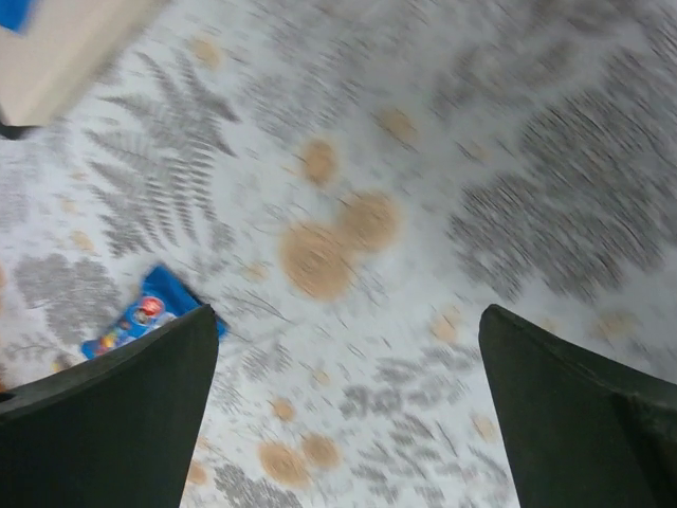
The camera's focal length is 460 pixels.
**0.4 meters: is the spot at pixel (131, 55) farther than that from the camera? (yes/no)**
No.

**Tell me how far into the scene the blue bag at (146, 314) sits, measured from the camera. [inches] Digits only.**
11.7

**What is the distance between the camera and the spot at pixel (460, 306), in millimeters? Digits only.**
225

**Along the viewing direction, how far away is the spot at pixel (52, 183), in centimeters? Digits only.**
32.8

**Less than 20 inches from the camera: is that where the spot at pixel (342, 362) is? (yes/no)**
Yes.

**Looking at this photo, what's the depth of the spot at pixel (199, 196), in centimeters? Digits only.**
27.2

